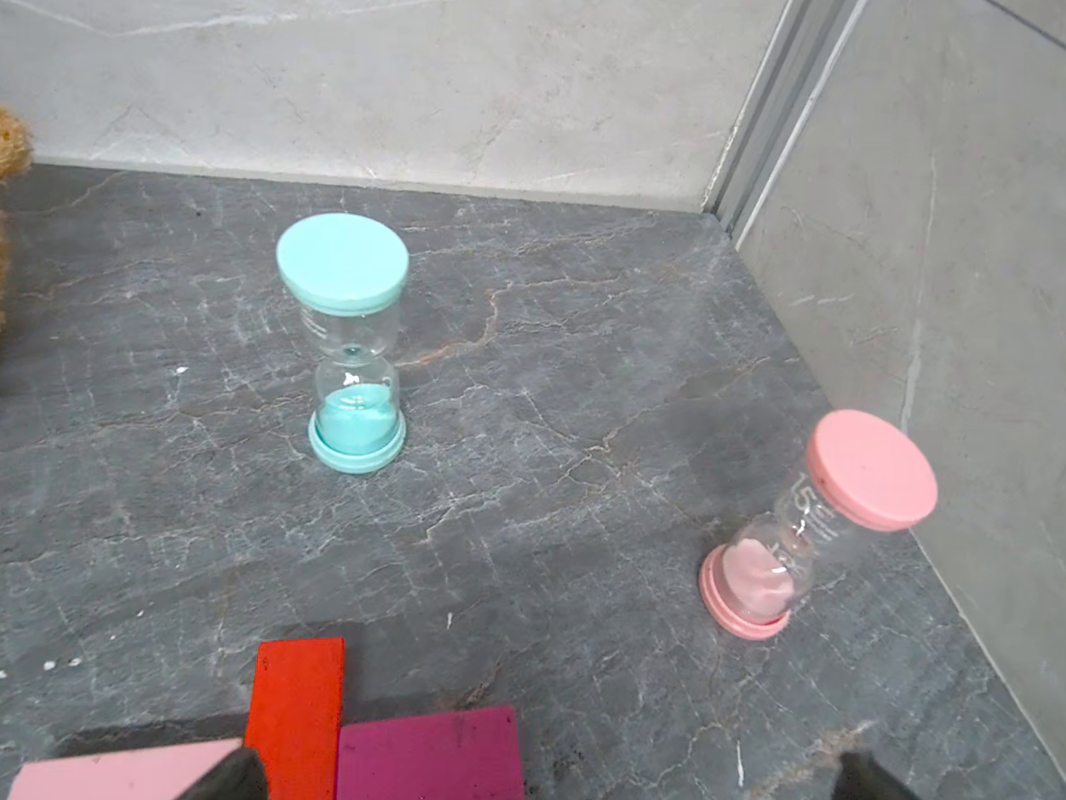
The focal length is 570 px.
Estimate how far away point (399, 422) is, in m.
0.268
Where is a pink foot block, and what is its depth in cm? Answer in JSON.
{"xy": [421, 768], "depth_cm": 19.1}
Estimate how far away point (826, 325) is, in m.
0.435
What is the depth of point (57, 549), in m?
0.218
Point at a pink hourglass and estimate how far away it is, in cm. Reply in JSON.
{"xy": [863, 480], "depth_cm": 19.0}
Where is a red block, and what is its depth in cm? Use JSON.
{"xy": [295, 704], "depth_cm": 19.3}
